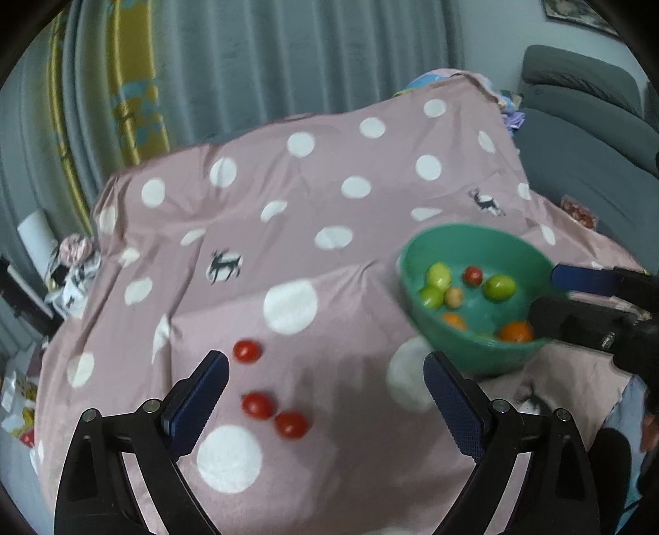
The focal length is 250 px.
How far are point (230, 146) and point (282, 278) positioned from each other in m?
0.394

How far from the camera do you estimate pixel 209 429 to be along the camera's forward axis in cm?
20.5

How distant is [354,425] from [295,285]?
0.598ft

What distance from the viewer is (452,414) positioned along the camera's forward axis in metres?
0.076

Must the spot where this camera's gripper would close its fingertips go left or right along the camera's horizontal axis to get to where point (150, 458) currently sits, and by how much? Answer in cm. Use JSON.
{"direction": "left", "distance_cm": 4.4}

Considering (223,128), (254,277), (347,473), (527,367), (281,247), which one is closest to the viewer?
(347,473)

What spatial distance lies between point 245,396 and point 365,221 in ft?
1.242

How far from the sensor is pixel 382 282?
0.303m

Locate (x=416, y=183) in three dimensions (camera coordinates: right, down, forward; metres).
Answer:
(0.220, -0.242, 0.569)

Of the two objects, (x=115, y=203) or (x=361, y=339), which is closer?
(x=361, y=339)

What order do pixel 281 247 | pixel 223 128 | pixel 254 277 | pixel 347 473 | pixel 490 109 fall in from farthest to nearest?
pixel 223 128
pixel 490 109
pixel 281 247
pixel 254 277
pixel 347 473

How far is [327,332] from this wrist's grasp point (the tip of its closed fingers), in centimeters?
16.5

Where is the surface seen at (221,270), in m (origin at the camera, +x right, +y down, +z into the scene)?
(-0.180, -0.018, 0.406)

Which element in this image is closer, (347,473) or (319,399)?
(347,473)

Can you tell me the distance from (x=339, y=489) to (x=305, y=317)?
20.4 centimetres

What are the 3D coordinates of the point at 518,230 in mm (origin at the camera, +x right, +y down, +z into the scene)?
(429, -115, 443)

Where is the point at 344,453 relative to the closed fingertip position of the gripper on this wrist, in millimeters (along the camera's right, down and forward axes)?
(15, 114, 52)

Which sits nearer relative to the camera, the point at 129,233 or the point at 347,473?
the point at 347,473

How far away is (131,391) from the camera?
0.231 meters

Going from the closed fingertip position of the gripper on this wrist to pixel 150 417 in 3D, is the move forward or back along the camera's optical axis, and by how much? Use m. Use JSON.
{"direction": "back", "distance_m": 0.074}

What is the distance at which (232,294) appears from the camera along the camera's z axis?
352 mm

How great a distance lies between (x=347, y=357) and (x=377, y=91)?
1.134 m

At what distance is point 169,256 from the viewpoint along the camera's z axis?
1.521ft

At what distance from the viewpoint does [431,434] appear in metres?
0.170

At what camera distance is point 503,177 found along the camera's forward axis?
506mm

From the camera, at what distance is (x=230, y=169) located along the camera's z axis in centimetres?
53.1
